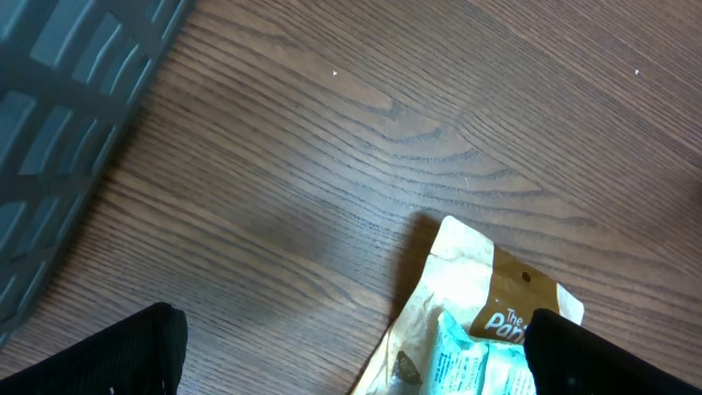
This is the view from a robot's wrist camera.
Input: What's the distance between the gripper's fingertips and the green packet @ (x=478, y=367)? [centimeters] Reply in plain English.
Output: Right now, the green packet @ (x=478, y=367) is 13.8 cm from the gripper tips.
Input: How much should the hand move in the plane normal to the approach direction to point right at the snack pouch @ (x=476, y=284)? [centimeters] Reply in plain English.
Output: The sideways and vertical offset from the gripper's axis to the snack pouch @ (x=476, y=284) is 7.7 cm to the right and 7.1 cm down.
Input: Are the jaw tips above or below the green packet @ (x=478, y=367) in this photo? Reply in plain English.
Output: The jaw tips appear above the green packet @ (x=478, y=367) in the photo.
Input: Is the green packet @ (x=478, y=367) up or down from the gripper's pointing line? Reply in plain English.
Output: In gripper coordinates, the vertical direction toward the green packet @ (x=478, y=367) is down.
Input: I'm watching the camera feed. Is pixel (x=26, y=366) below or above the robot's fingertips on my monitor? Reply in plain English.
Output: In the photo, pixel (x=26, y=366) is below the robot's fingertips.
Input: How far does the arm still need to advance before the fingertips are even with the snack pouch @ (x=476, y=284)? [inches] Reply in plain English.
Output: The approach-axis offset between the TCP and the snack pouch @ (x=476, y=284) is 4.0 in.
